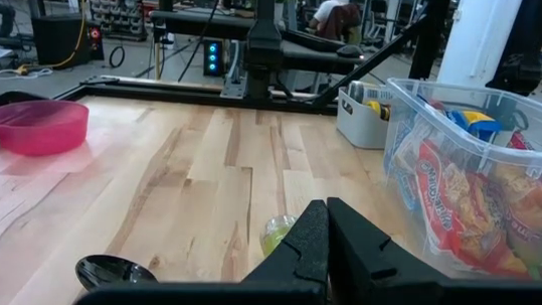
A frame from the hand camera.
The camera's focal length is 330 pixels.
Query: I'm wondering how far the point at (52, 135) is from the point at (345, 145). I need it in cm.
Result: About 45.5 cm apart.
Query: Need depth of the point at (61, 30) from the camera. I need it in cm.
Result: The point at (61, 30) sits about 392.9 cm away.
Query: The point at (345, 145) — depth (cm)?
Result: 59.3 cm.
Query: Estimate how far from the lens the bin seen at (492, 186) is. I need it in cm.
Result: Estimated at 26.3 cm.
